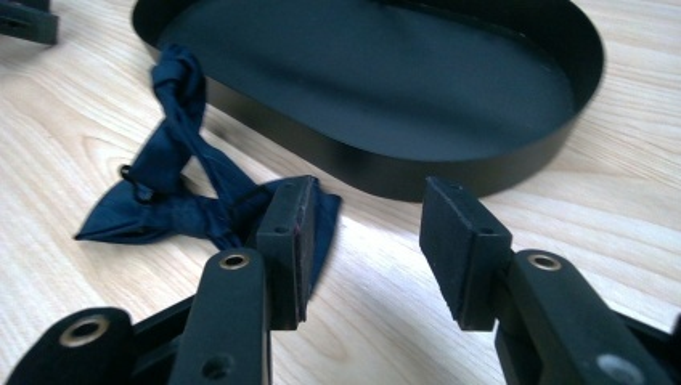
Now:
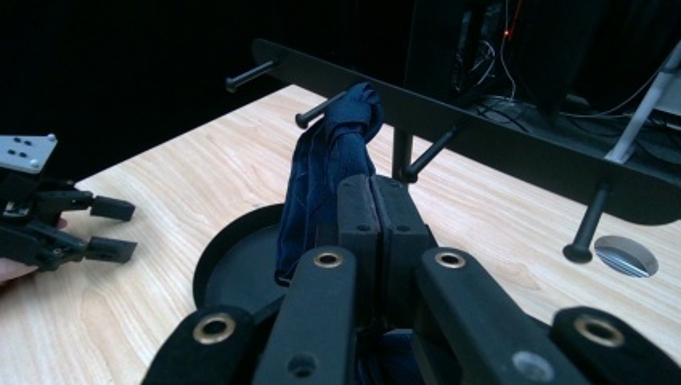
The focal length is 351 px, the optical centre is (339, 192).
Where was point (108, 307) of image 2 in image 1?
[37, 84]
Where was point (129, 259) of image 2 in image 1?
[54, 41]
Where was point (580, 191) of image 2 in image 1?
out of view
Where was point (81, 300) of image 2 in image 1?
[1, 83]
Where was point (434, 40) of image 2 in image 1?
out of view
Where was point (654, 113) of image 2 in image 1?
out of view
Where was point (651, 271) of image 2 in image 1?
out of view
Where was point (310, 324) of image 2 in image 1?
on the gripper
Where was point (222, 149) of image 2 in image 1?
out of view
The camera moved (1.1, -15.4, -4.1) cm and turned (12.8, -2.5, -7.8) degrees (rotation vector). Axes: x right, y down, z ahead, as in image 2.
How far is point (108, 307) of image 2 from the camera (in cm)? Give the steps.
Match in image 1: (37, 84)
Lens distortion: small
With the camera's turn undone = (37, 84) rotated by (-12.8, 2.5, 7.8) degrees = (88, 132)
Disparity in y = 132 − 307 = -175 px
Pixels from centre = 132 − 192 = -60 px
Depth = (focal length × move down − pixels from centre × move ahead) ÷ disparity = (351 × (-15.4) − (-60) × (-4.1)) ÷ (-175) = (-5405.4 − 246) ÷ (-175) = -5651.4 ÷ (-175) = 32.3 cm
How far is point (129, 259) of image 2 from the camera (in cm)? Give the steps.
Match in image 1: (54, 41)
Lens distortion: small
With the camera's turn undone = (54, 41) rotated by (-12.8, 2.5, 7.8) degrees = (114, 98)
Disparity in y = 98 − 259 = -161 px
Pixels from centre = 98 − 192 = -94 px
Depth = (focal length × move down − pixels from centre × move ahead) ÷ disparity = (351 × (-15.4) − (-94) × (-4.1)) ÷ (-161) = (-5405.4 − 385.4) ÷ (-161) = -5790.8 ÷ (-161) = 36.0 cm
